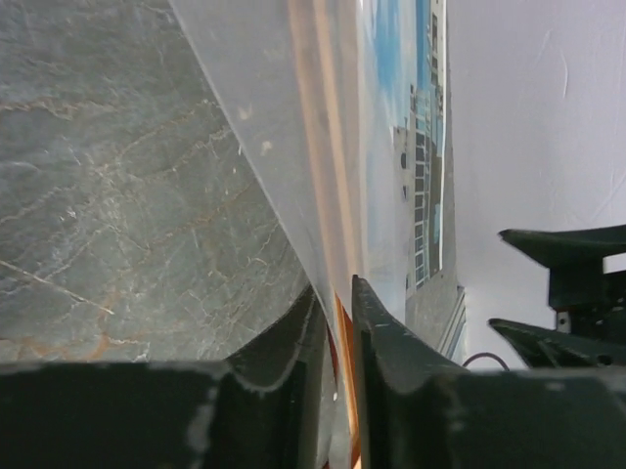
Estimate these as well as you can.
**Tell me if point (404,270) is nearer to the camera than 100 cm. Answer yes or no.**
Yes

**Which is farther from the spot the photo was taken from, point (358,149) or point (213,238)?**
Point (358,149)

**Could you figure out which of point (534,311) and point (222,239) is farther away?**
Point (534,311)

**Is point (320,87) more remote from the camera than point (518,167)? Answer yes or no.**
No

**Find the real distance, not the image one, between point (213,238) and point (534,311). (in cm)**
Approximately 72.7 cm

**Taking depth into account, what's the distance between point (358,149) and point (320,87)? (in cm)**
Approximately 7.2 cm

**Point (404,270) is how far from point (518,167)? (in cm)**
Approximately 35.6 cm

